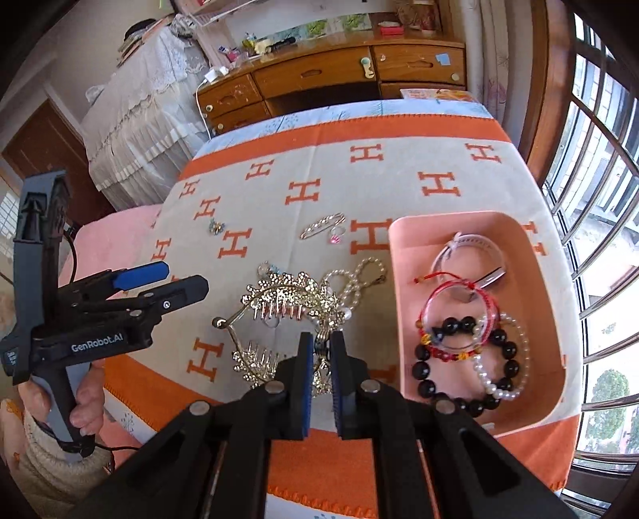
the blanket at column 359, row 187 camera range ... 0.29m
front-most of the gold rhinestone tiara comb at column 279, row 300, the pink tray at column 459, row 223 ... the gold rhinestone tiara comb
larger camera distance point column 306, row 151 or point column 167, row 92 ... point column 167, row 92
